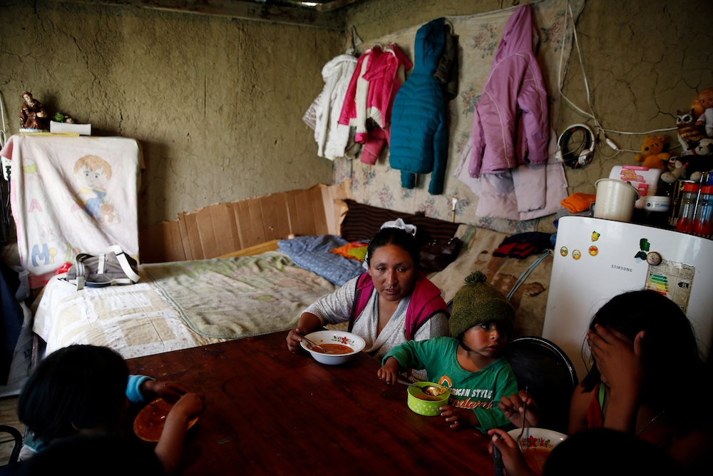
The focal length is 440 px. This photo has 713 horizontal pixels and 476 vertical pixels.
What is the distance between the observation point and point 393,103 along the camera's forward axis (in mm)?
3615

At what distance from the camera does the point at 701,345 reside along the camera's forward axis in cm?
157

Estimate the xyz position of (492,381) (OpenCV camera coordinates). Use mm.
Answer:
(401, 424, 1312)

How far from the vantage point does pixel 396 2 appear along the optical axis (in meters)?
3.88

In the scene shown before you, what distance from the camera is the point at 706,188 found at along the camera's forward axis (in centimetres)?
165

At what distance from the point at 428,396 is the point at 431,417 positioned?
60 millimetres

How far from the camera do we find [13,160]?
312 centimetres

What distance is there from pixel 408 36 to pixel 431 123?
97 centimetres

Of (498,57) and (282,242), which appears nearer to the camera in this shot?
(498,57)

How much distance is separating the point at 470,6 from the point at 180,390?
10.6 feet

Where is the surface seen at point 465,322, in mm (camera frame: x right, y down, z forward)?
(334, 259, 1354)

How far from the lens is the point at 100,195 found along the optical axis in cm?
345

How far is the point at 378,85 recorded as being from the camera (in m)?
3.66

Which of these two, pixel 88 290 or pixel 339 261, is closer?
pixel 88 290

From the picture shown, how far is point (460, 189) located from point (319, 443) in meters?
2.71

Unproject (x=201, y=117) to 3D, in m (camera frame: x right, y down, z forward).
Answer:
(-1.39, -1.08, 3.97)

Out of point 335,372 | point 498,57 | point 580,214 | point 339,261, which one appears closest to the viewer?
point 335,372

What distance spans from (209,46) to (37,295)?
2440 millimetres

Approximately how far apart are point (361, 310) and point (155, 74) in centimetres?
308

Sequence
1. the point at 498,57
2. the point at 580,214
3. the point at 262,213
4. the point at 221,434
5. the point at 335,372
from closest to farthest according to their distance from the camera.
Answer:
the point at 221,434, the point at 335,372, the point at 580,214, the point at 498,57, the point at 262,213

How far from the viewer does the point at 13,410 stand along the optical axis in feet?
9.41

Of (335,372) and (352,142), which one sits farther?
(352,142)

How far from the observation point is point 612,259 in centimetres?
183
